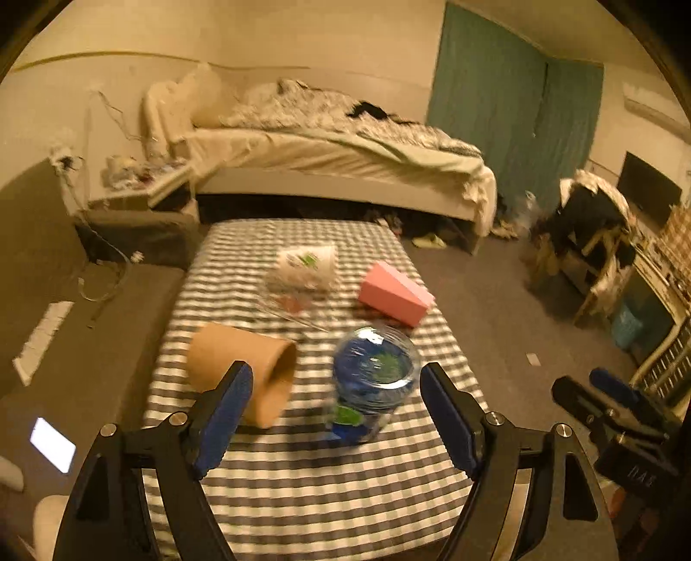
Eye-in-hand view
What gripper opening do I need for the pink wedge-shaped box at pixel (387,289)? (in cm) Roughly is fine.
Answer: around 6cm
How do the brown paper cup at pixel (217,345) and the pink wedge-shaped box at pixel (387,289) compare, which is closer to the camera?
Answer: the brown paper cup
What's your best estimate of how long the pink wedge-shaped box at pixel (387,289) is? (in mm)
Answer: around 95mm
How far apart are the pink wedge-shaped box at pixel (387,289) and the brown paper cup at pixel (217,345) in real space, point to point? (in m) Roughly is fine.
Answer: around 0.22m
